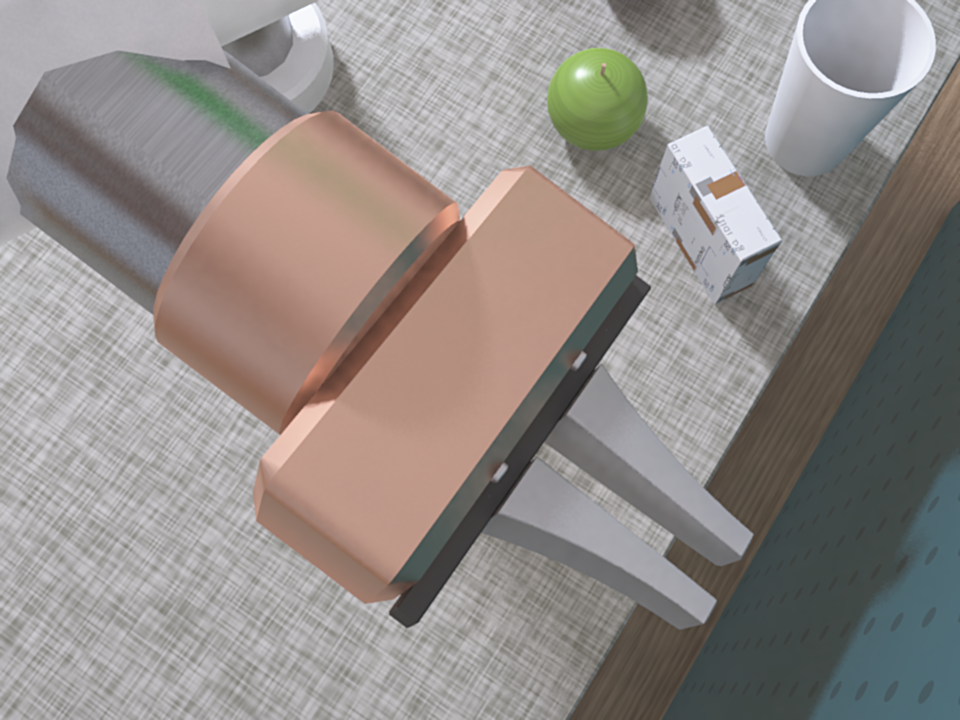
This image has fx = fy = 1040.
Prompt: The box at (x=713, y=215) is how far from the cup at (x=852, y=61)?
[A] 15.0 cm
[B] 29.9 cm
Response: A

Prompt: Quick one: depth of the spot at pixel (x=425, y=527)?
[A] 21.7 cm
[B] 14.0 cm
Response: A

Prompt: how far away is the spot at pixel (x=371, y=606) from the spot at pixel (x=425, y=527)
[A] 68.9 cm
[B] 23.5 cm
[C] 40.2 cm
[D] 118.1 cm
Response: C

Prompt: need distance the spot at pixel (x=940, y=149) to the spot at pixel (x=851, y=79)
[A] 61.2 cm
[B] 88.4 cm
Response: B

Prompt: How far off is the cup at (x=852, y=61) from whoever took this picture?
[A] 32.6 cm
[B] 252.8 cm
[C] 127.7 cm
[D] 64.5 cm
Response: D

